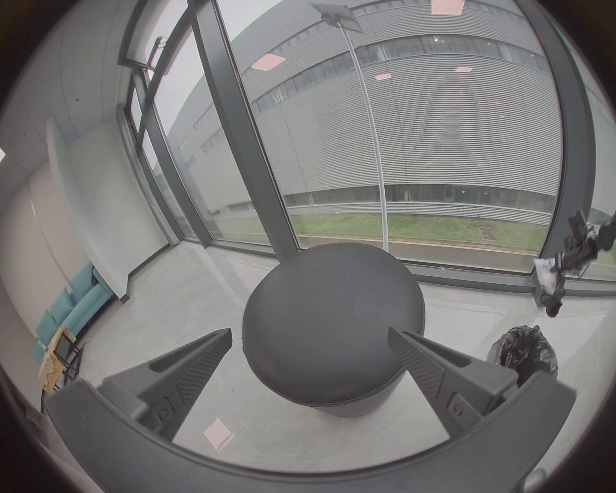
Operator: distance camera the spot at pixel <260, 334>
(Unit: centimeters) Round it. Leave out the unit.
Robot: 23
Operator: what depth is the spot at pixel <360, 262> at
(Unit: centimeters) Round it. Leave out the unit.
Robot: 30
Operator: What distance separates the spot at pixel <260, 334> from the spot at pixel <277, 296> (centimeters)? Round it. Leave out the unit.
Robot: 7
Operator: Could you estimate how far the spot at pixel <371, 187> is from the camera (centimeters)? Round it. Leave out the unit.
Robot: 68
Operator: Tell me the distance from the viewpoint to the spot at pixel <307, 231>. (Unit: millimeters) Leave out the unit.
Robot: 1039
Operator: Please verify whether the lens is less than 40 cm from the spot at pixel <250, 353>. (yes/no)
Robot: Yes.
